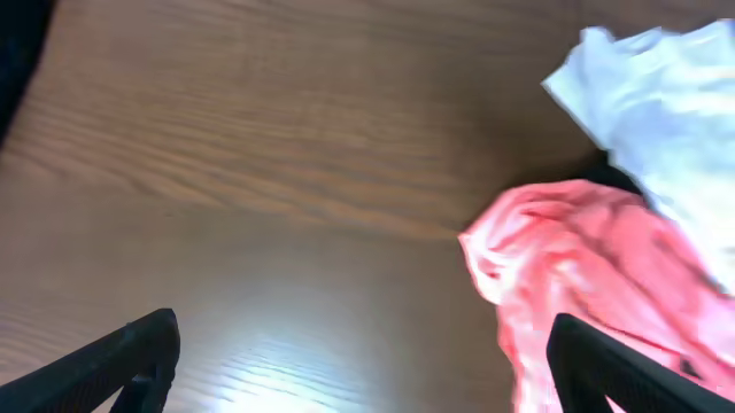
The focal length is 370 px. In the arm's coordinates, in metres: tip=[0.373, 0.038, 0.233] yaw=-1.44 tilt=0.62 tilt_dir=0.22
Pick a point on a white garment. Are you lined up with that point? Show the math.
White garment: pixel (660, 109)
Spot straight below the gripper: (382, 296)
Gap right in the picture ≈ 0.233 m
Gap up in the picture ≈ 0.156 m
Picture right, in the arm's axes = (cos(yaw), sin(yaw)) = (cos(-1.44), sin(-1.44)) = (0.130, -0.991)
Picture up, in the arm's axes = (-sin(yaw), cos(yaw)) = (0.991, 0.130)
Move = gap right × picture right + gap up × picture up = 0.233 × (0.130, -0.991) + 0.156 × (0.991, 0.130) = (0.185, -0.211) m
Target = tip + move = (0.373, 0.038) + (0.185, -0.211) = (0.558, -0.173) m
Distance to move = √(0.185² + (-0.211)²) = 0.281 m
Lined up (within 0.02 m)? 0.281 ≥ 0.02, so no
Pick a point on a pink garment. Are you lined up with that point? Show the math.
Pink garment: pixel (597, 275)
Spot straight below the gripper: (382, 296)
Gap right in the picture ≈ 0.153 m
Gap up in the picture ≈ 0.019 m
Picture right, in the arm's axes = (cos(yaw), sin(yaw)) = (cos(-1.44), sin(-1.44)) = (0.130, -0.991)
Picture up, in the arm's axes = (-sin(yaw), cos(yaw)) = (0.991, 0.130)
Move = gap right × picture right + gap up × picture up = 0.153 × (0.130, -0.991) + 0.019 × (0.991, 0.130) = (0.039, -0.149) m
Target = tip + move = (0.373, 0.038) + (0.039, -0.149) = (0.412, -0.111) m
Distance to move = √(0.039² + (-0.149)²) = 0.154 m
Lined up (within 0.02 m)? 0.154 ≥ 0.02, so no
